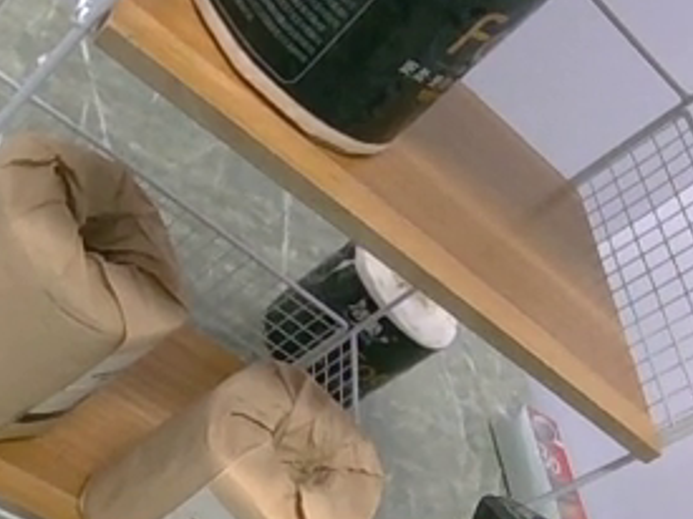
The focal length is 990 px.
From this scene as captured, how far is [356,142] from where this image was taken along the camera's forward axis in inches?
13.92

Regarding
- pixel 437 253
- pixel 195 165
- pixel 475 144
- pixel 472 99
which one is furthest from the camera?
pixel 195 165

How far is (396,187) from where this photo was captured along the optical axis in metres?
0.38

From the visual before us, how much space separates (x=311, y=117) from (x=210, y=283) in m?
0.39

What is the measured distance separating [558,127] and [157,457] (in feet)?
2.21

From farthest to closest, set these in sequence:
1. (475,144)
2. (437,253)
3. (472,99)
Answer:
(472,99), (475,144), (437,253)

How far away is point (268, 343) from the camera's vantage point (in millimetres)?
723

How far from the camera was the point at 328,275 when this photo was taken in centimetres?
70.4

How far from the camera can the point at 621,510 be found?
99.3 centimetres

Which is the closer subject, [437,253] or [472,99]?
[437,253]

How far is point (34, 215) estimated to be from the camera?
1.312ft

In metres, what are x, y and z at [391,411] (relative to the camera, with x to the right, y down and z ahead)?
(0.036, 0.125, 0.807)

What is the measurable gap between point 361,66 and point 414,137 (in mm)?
97

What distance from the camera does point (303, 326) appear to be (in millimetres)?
713

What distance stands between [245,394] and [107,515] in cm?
9.4

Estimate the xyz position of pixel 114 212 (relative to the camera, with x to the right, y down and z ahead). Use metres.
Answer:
(-0.106, -0.021, 0.447)

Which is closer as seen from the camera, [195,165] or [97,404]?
[97,404]

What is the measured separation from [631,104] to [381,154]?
680 mm

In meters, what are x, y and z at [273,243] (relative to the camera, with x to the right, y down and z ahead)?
(-0.061, -0.013, 0.816)

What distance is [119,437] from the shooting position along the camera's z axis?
1.753ft

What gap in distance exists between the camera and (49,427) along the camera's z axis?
1.554 feet

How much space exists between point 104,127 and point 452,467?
15.58 inches
